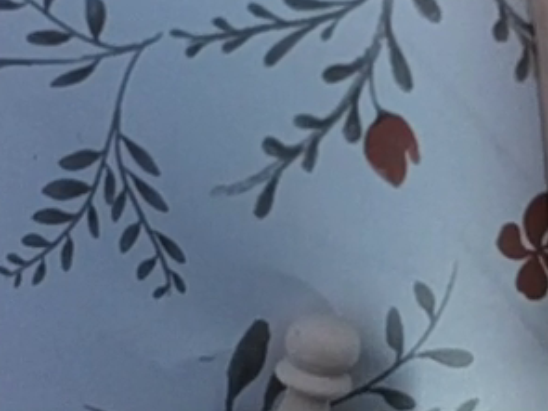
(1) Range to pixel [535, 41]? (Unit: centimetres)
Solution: Approximately 8.8cm
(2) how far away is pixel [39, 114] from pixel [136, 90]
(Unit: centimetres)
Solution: Approximately 1.5cm
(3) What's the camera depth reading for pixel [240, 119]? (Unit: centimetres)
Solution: Approximately 8.8cm
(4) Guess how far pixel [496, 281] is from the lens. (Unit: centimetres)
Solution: Approximately 9.7cm
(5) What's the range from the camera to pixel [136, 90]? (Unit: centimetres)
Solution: Approximately 8.6cm
